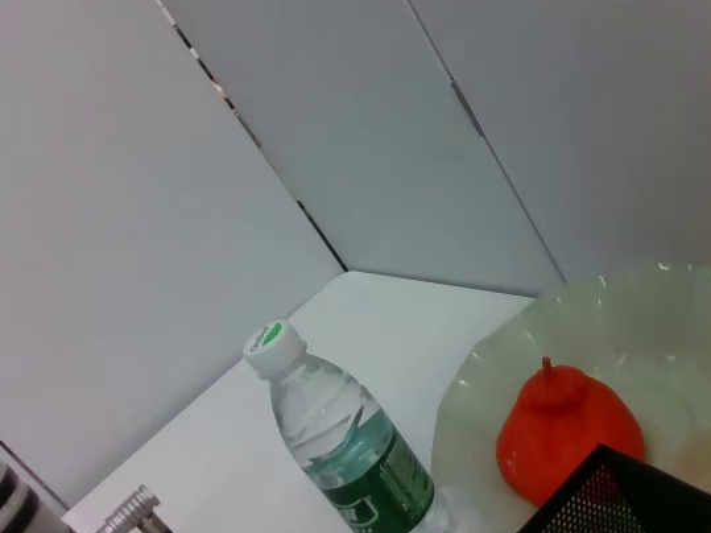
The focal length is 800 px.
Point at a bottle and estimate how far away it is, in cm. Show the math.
Location: (350, 455)
Edge pixels: (306, 473), (385, 414)
Size in the image = √((385 - 306)² + (473 - 414)²) = 99 px
Actual size ≈ 5.8 cm
Depth = focal length · actual size / size in the image = 800 · 5.8 / 99 = 46.9 cm
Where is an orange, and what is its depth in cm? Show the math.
Location: (567, 429)
Edge pixels: (496, 452), (618, 397)
Size in the image = √((618 - 496)² + (452 - 397)²) = 134 px
Actual size ≈ 7.9 cm
Depth = focal length · actual size / size in the image = 800 · 7.9 / 134 = 47.2 cm
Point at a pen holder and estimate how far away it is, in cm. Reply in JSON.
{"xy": [633, 515], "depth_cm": 35.8}
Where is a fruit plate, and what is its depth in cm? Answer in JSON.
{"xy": [660, 317], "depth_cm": 53.6}
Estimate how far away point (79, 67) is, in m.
0.82
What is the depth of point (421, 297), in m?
0.82
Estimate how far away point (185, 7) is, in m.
0.82
